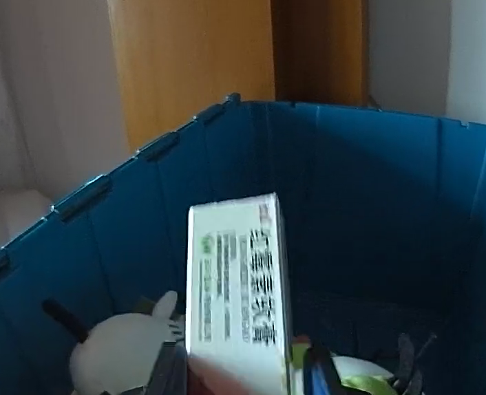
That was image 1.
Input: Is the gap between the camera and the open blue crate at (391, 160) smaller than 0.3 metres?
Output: no
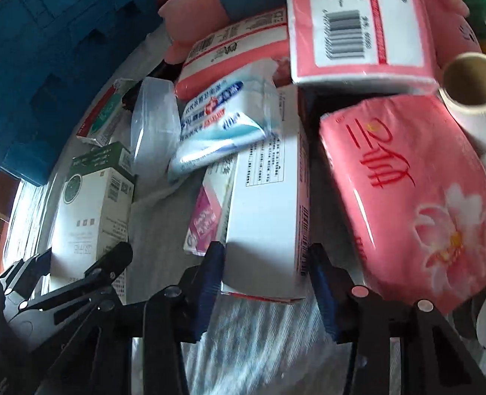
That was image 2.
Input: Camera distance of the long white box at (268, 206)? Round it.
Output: The depth is 0.11 metres.
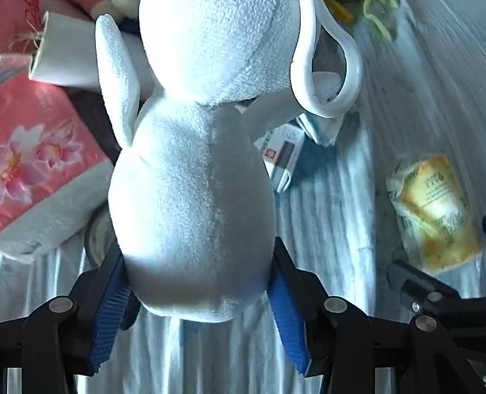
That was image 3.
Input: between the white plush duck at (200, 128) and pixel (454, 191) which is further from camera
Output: I'd go with pixel (454, 191).
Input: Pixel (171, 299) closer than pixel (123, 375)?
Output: yes
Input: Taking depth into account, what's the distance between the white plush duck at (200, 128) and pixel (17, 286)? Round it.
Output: That's roughly 0.18 metres.
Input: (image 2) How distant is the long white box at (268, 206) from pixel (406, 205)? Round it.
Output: It comes to 0.06 metres.
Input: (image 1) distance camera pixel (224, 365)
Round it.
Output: Pixel (224, 365) sits about 0.10 metres away.
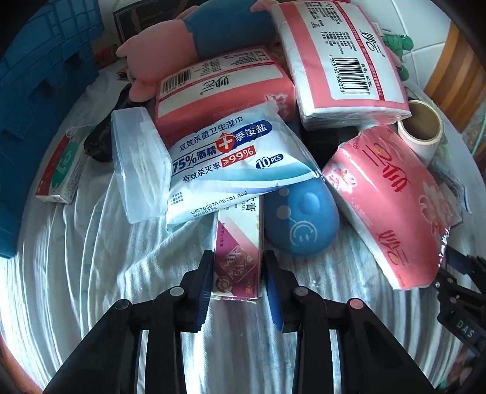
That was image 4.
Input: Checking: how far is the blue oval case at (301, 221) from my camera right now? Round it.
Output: About 0.12 metres from the camera.
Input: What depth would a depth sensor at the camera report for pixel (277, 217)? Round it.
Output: 0.12 metres, roughly.
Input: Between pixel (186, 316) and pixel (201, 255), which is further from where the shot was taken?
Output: Looks like pixel (201, 255).
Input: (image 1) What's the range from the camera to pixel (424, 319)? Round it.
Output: Close to 0.58 metres.
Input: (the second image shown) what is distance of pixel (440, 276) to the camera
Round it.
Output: Estimated at 0.06 metres.
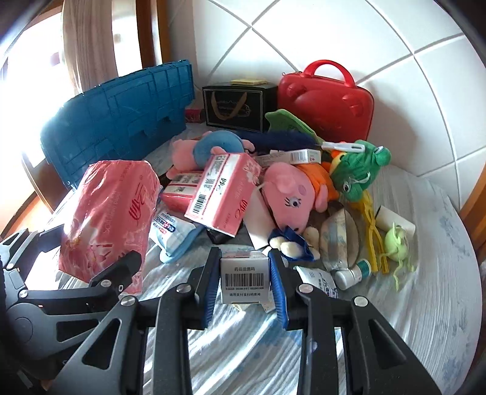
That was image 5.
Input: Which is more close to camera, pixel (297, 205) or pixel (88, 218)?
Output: Pixel (88, 218) sits closer.
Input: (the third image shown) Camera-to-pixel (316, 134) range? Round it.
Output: 0.17 metres, roughly.
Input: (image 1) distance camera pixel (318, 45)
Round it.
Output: Roughly 0.60 metres from the viewpoint.
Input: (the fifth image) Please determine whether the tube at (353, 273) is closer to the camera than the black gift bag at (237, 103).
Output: yes
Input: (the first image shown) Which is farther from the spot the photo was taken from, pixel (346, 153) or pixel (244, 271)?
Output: Probably pixel (346, 153).
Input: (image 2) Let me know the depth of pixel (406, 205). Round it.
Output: That's 0.08 metres.
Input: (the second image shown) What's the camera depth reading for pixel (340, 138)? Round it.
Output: 0.10 metres.
